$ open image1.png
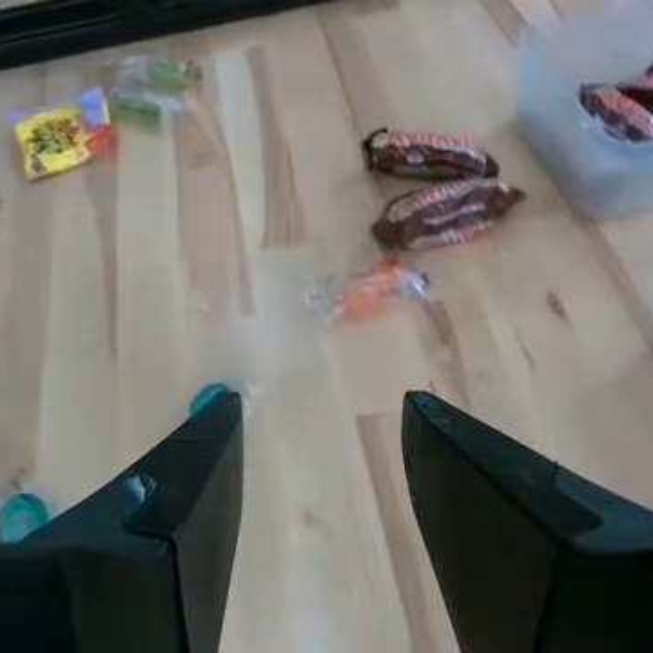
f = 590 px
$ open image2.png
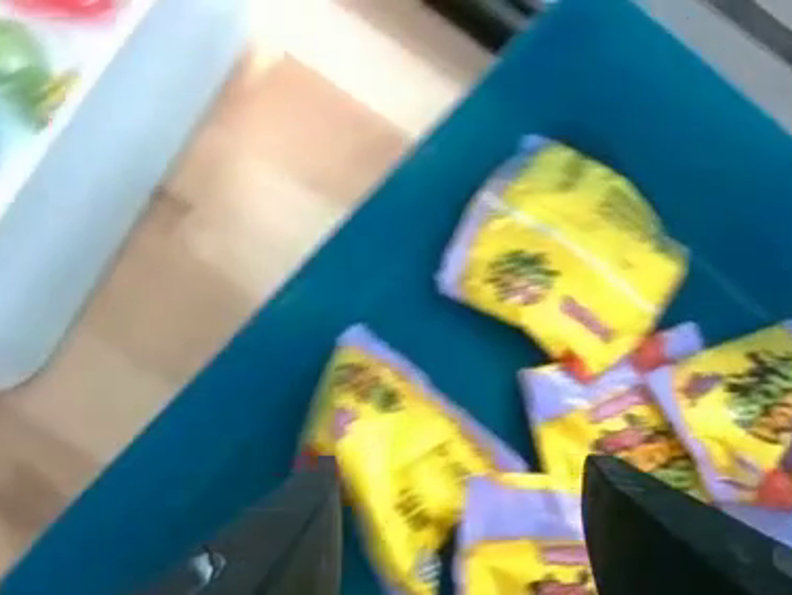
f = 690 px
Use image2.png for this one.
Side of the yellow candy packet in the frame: right.
